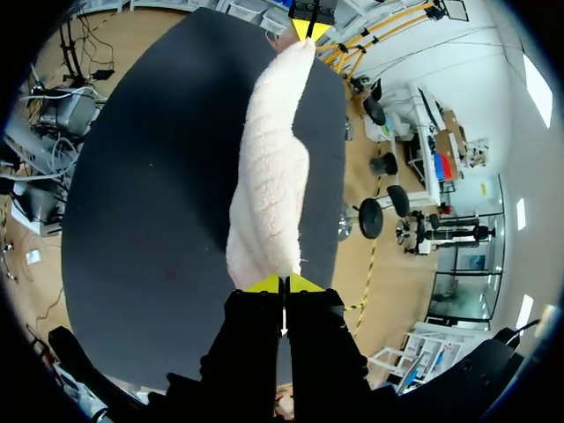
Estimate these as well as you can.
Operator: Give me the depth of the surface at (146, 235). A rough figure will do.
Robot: Roughly 27 cm.
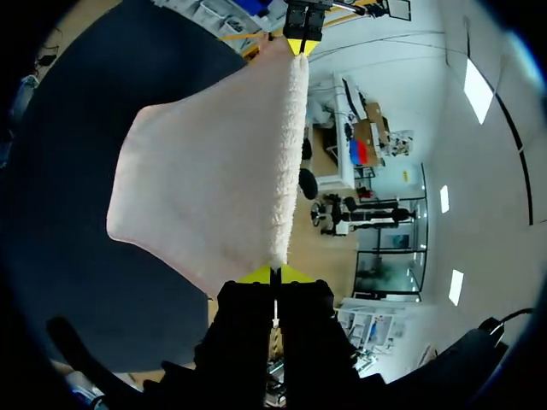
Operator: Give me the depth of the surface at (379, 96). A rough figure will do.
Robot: Roughly 193 cm.
